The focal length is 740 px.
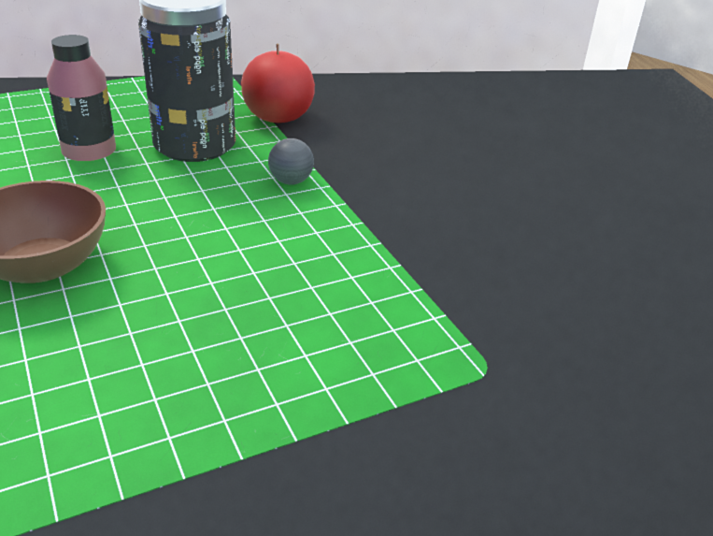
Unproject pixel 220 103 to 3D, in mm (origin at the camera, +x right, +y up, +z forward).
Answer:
(-120, 145, 655)

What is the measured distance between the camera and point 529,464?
41.7 centimetres

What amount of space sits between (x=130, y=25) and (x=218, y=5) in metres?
0.495

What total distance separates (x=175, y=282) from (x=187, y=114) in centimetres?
18.2

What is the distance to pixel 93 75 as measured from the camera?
25.12 inches

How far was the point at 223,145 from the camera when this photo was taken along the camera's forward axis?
68.0 cm

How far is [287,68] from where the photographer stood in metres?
0.712

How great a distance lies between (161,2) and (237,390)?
0.342m

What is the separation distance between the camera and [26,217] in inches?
22.08

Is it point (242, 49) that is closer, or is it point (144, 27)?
point (144, 27)

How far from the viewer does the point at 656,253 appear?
23.49 inches

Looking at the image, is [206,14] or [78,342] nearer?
[78,342]

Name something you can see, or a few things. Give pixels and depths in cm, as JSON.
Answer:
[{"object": "bottle", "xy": [79, 100], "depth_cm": 63.7}, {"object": "ball", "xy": [291, 161], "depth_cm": 62.8}, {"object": "jar", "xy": [188, 71], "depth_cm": 62.3}, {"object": "bowl", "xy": [38, 229], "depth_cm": 56.3}]

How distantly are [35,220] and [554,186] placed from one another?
44.0cm

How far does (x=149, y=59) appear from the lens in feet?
2.056

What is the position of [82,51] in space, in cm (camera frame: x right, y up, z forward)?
(-23.1, 18.2, 62.7)

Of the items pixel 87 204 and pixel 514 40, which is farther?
pixel 514 40

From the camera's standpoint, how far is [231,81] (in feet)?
2.174
